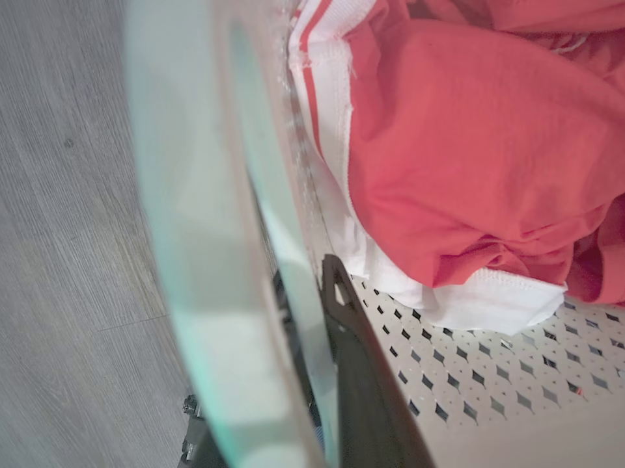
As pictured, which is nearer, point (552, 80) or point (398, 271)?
point (552, 80)

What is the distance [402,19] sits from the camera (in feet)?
0.40

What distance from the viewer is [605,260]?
0.17 meters

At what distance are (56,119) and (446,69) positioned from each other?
410mm

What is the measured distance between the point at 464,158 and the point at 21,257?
499mm

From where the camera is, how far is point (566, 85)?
12.1 cm

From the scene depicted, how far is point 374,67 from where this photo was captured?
121 mm

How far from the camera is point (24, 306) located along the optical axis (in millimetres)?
410

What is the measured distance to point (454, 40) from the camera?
11.8cm

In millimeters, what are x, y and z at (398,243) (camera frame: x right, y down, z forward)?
(39, 4, 145)

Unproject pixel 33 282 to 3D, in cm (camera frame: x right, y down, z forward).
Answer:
(-35.2, 6.1, 40.1)

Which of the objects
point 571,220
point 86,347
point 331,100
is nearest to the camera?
point 331,100

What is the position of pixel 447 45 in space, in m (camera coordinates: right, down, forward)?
(0.052, -0.073, 0.118)

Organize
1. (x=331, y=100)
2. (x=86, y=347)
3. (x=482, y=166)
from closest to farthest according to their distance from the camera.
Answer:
(x=331, y=100) → (x=482, y=166) → (x=86, y=347)

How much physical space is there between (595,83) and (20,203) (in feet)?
1.71

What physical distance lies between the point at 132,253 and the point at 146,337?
122 mm

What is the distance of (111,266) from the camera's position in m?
0.40

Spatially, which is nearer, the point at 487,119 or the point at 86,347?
the point at 487,119

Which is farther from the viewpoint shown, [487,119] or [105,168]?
[105,168]

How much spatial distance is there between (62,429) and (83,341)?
169 millimetres

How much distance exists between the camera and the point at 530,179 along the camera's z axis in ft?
0.45

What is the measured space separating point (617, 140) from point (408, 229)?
0.314 ft

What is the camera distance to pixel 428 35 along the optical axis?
11.6 centimetres
